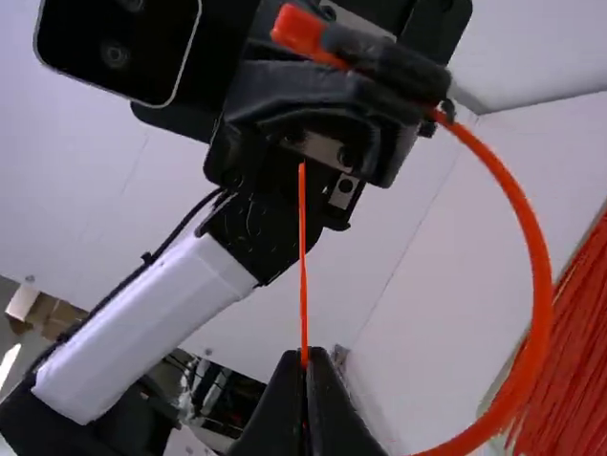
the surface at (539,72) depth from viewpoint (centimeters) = 62.8
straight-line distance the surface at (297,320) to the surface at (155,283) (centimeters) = 63.1
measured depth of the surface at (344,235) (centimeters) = 84.1
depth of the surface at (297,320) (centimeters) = 85.7
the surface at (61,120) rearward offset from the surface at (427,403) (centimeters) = 14.1
